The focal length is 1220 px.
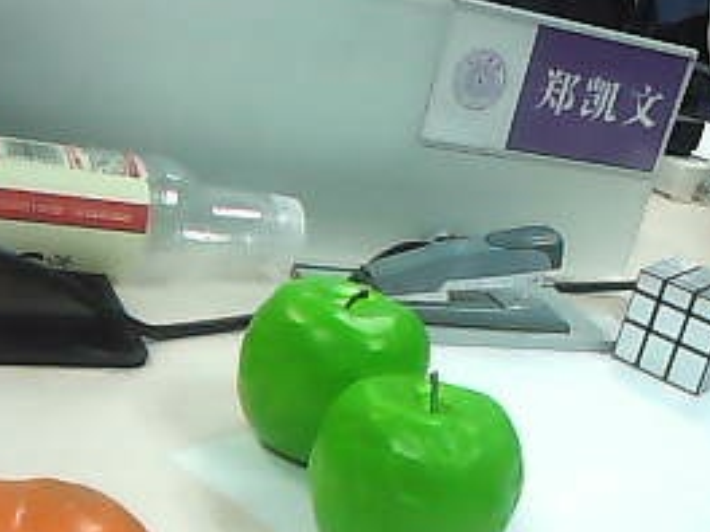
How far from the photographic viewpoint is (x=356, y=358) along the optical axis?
1.598 feet

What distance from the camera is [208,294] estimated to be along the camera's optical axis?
672mm

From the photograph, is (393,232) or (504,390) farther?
(393,232)

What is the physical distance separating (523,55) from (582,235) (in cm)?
14.3

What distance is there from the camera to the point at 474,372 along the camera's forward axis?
651mm

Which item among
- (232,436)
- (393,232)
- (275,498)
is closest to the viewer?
(275,498)

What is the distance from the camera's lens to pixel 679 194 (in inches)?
44.84

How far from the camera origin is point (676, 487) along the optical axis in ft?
1.883

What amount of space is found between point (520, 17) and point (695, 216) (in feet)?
1.428

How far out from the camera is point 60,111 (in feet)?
2.179

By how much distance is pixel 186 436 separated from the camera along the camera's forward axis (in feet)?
1.713

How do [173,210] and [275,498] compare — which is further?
[173,210]

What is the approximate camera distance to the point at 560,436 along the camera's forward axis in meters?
0.599

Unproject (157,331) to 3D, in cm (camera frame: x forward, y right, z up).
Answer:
(60.1, -9.5, -3.2)

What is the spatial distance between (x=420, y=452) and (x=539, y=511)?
126 millimetres

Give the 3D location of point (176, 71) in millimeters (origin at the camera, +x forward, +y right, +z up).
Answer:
(676, -95, 105)

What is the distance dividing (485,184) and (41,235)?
0.938 ft

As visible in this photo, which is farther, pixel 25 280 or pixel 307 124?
pixel 307 124

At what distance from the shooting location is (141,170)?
0.642m

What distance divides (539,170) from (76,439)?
0.387m

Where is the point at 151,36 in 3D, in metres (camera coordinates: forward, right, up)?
(0.664, -0.106, 0.121)

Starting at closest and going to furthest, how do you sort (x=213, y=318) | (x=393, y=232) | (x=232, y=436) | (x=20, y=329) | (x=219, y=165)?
(x=232, y=436)
(x=20, y=329)
(x=213, y=318)
(x=219, y=165)
(x=393, y=232)

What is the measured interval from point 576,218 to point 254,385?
368mm
